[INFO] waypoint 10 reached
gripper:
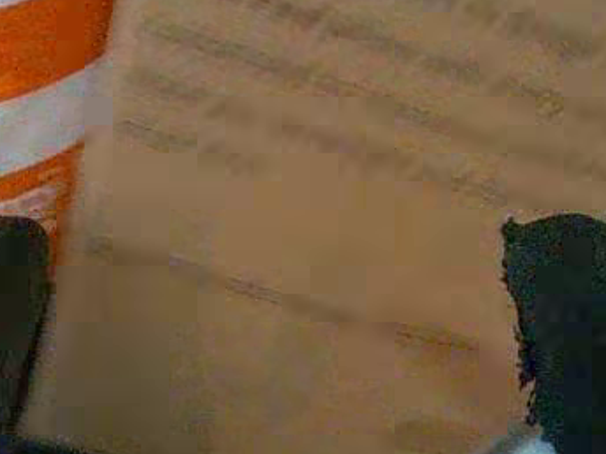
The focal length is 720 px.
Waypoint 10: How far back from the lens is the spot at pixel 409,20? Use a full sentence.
From the lens, the spot at pixel 409,20 is about 162 millimetres away.
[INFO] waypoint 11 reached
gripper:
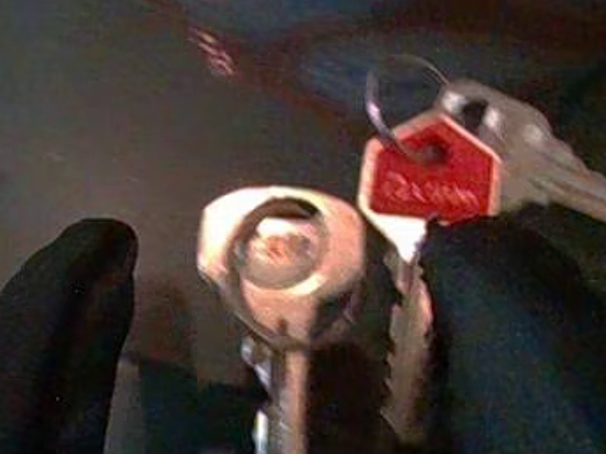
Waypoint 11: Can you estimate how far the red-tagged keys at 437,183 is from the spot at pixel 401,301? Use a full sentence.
In the real scene, the spot at pixel 401,301 and the red-tagged keys at 437,183 are separated by 19 millimetres, point to point.
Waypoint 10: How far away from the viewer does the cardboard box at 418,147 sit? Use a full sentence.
The depth of the cardboard box at 418,147 is 184 millimetres.
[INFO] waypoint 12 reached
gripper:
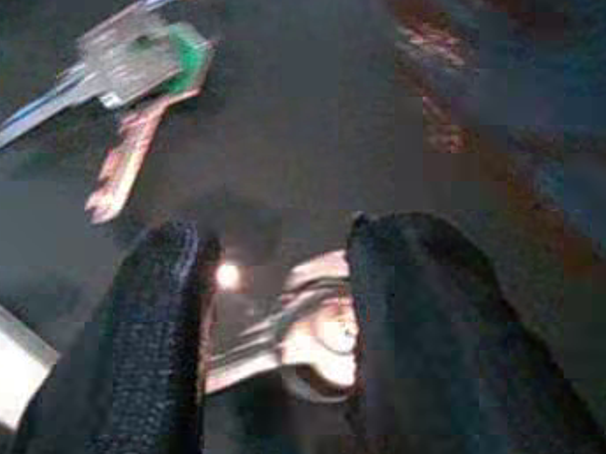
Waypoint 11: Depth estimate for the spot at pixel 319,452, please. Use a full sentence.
The spot at pixel 319,452 appears at a camera distance of 109 millimetres.
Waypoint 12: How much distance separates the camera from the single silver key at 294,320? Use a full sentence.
The camera's distance to the single silver key at 294,320 comes out to 143 millimetres.
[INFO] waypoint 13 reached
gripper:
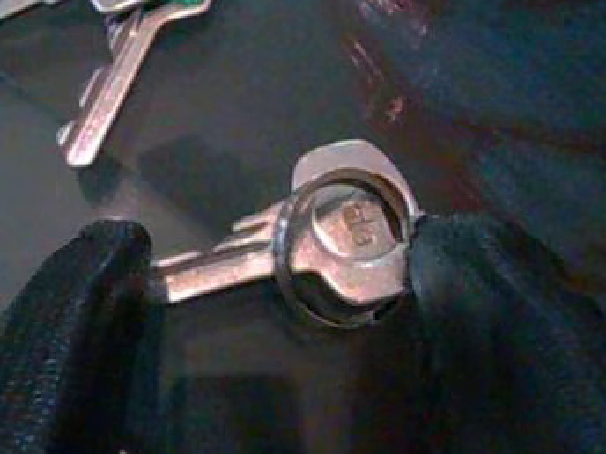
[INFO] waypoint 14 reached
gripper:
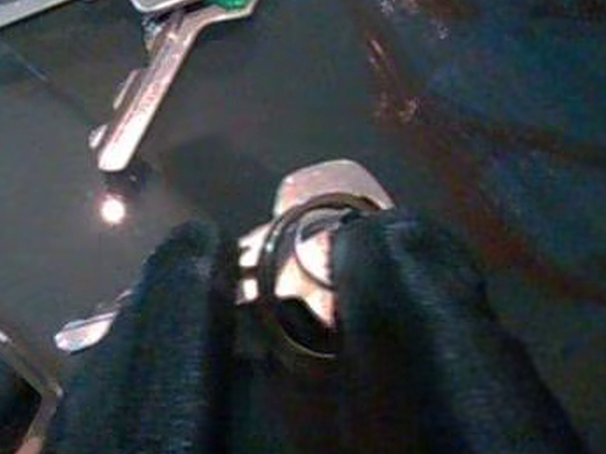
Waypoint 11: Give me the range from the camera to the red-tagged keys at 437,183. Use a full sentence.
The red-tagged keys at 437,183 are at a depth of 111 millimetres.
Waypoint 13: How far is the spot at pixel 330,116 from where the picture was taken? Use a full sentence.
The z-distance from the camera to the spot at pixel 330,116 is 124 millimetres.
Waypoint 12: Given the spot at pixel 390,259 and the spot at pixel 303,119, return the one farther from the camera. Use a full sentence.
Checking the spot at pixel 390,259 against the spot at pixel 303,119, the farther from the camera turns out to be the spot at pixel 303,119.
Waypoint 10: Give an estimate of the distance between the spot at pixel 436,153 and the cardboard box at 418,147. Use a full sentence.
The actual distance between the spot at pixel 436,153 and the cardboard box at 418,147 is close to 5 millimetres.
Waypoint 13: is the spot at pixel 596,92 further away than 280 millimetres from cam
Nope
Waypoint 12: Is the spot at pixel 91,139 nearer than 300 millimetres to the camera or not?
Yep
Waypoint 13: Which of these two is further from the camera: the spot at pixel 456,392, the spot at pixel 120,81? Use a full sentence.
Between the spot at pixel 456,392 and the spot at pixel 120,81, the greater distance from the camera belongs to the spot at pixel 120,81.
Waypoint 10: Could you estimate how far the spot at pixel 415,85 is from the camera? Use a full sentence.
From the lens, the spot at pixel 415,85 is about 172 millimetres away.
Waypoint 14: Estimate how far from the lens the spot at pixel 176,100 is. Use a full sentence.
The camera depth at the spot at pixel 176,100 is 118 millimetres.
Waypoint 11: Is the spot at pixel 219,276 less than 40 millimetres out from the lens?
Nope
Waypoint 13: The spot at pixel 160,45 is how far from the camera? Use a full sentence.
From where the picture was taken, the spot at pixel 160,45 is about 124 millimetres away.
